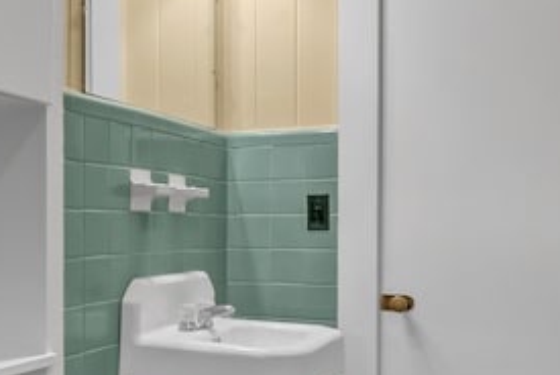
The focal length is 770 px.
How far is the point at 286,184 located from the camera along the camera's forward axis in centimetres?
259

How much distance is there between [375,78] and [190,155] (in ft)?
2.08

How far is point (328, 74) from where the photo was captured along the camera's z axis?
8.51 feet

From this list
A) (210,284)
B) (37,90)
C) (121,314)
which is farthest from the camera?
(210,284)

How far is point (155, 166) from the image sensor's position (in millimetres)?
2120

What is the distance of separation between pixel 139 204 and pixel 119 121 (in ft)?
0.73

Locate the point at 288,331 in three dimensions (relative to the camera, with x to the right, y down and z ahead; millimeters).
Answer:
(21, 412, 2198)

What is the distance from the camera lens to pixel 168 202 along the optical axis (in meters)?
2.18

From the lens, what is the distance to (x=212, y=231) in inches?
99.5

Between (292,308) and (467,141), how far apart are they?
0.75 metres

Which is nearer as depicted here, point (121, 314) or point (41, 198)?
point (41, 198)

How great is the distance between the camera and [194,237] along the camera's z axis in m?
2.38

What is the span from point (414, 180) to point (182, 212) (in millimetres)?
739

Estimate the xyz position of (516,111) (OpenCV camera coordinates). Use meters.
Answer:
(0.68, -0.22, 2.41)

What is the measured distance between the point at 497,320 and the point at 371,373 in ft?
1.34

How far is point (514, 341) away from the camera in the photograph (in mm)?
2375

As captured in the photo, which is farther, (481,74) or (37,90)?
(481,74)

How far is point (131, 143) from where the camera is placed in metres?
1.98

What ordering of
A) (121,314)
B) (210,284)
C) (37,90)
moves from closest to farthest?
1. (37,90)
2. (121,314)
3. (210,284)

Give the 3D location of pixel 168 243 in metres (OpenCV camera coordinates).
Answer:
(-0.32, 0.16, 2.19)

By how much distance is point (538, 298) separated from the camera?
236 centimetres

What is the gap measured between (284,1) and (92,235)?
122 cm
